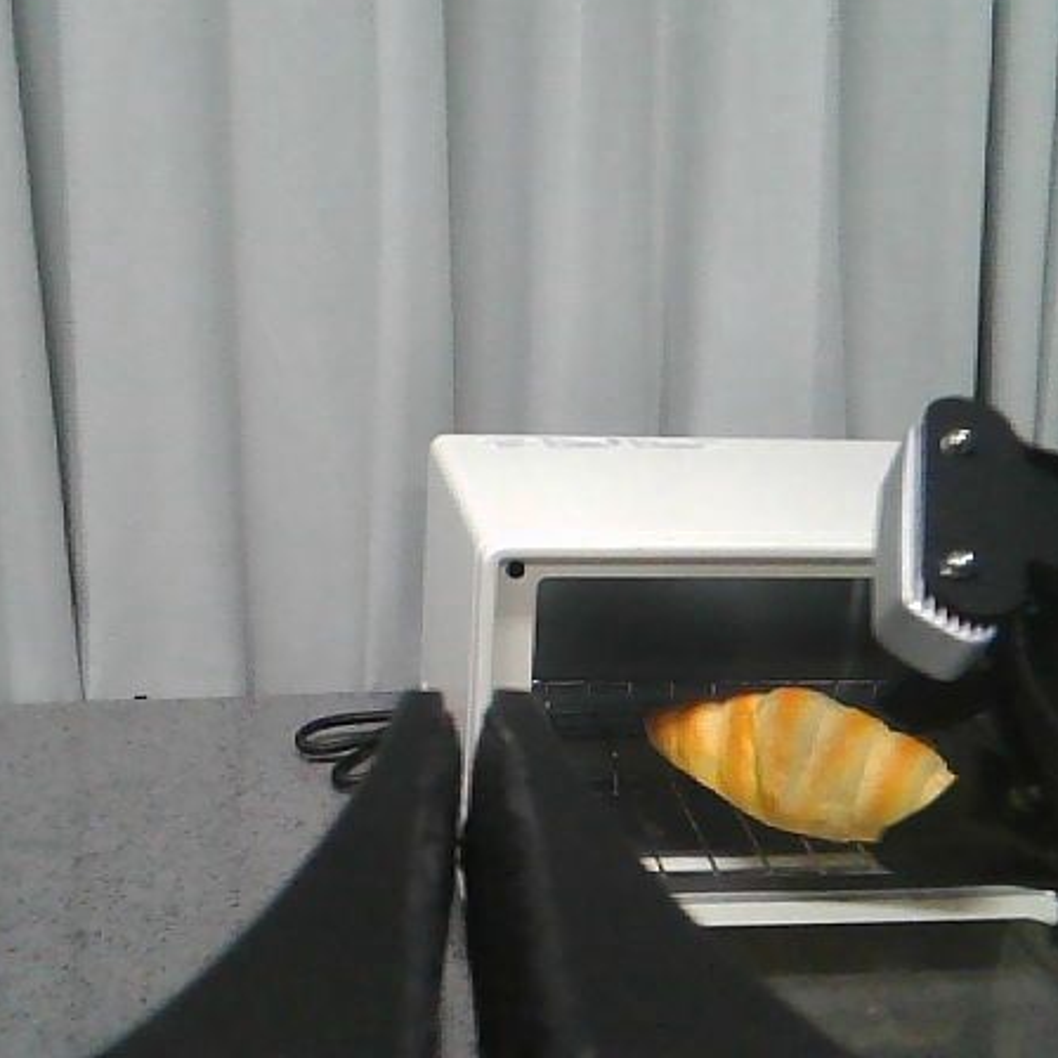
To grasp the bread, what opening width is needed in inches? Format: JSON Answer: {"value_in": 2.4}
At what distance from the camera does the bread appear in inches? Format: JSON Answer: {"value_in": 20.0}
